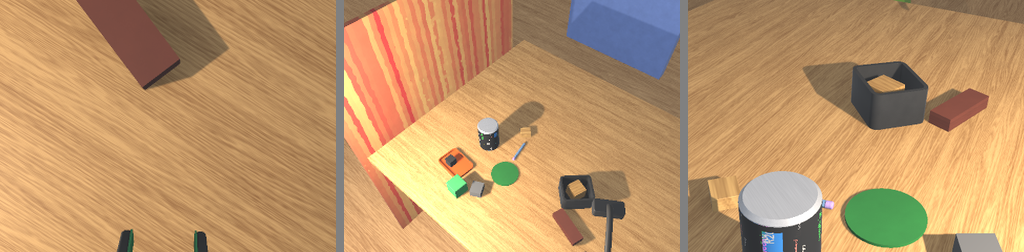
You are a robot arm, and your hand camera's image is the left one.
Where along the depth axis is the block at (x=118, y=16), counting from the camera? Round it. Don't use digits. Twelve inches
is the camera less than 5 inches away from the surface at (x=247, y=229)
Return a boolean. False
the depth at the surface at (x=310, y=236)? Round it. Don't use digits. Twelve inches
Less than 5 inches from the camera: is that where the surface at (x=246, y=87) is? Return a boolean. False
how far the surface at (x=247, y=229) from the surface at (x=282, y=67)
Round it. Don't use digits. Six inches
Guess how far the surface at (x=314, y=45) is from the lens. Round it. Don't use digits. Twelve inches
